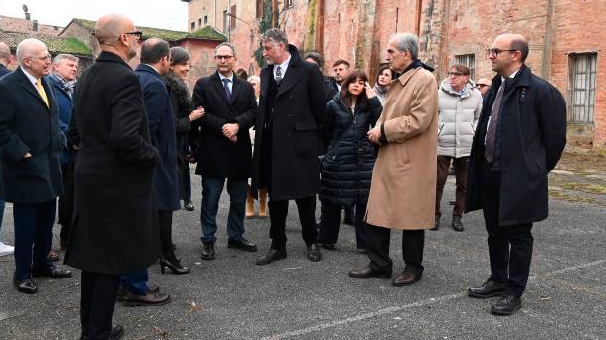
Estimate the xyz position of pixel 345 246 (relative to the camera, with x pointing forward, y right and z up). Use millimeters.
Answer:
(6158, 457, -822)

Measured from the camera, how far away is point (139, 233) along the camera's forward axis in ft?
10.9

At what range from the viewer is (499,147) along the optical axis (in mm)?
4332

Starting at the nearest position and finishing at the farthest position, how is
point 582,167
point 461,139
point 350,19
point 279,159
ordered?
point 279,159 < point 461,139 < point 582,167 < point 350,19

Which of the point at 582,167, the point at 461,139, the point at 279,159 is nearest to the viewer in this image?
the point at 279,159

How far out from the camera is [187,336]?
3710 mm

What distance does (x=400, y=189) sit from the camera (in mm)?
4762

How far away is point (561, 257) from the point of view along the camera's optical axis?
18.7ft

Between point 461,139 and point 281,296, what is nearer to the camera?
point 281,296

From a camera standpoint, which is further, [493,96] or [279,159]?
[279,159]

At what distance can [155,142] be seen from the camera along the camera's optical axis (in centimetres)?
466

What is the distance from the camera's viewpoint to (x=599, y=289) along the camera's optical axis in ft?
15.5

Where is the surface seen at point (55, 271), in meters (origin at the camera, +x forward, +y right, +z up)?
(4.93, -2.14, -0.88)

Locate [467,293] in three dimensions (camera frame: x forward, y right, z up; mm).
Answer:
(4626, 1309, -984)

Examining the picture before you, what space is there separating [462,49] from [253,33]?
55.6 feet

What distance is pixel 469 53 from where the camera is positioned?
60.3ft

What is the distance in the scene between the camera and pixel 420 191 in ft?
15.7

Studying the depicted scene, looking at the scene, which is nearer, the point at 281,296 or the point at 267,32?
the point at 281,296

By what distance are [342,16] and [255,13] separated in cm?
927

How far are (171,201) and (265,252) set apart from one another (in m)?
1.54

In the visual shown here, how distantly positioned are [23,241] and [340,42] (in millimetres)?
21859

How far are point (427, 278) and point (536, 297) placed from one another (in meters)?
0.89

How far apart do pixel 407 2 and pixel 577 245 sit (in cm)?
1621
